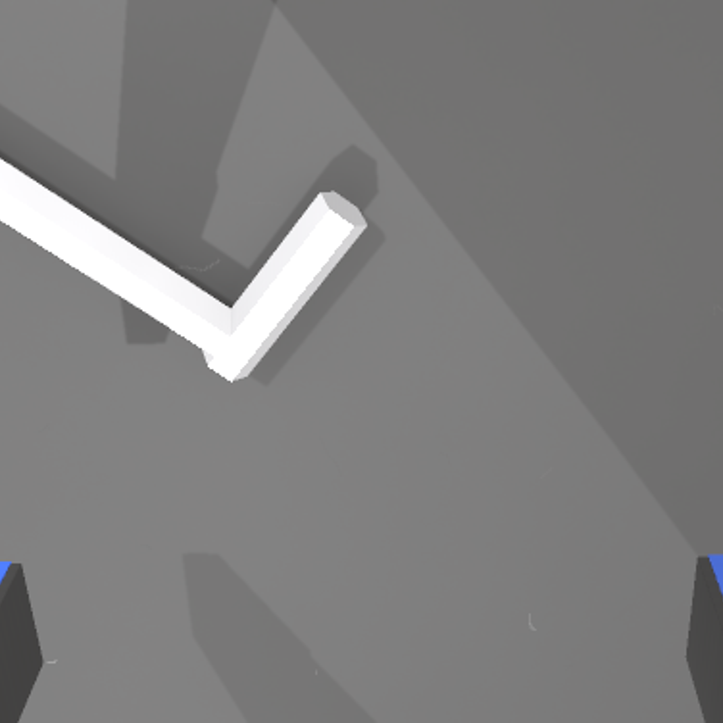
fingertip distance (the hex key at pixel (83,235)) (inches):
2.5
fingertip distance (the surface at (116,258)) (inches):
2.3
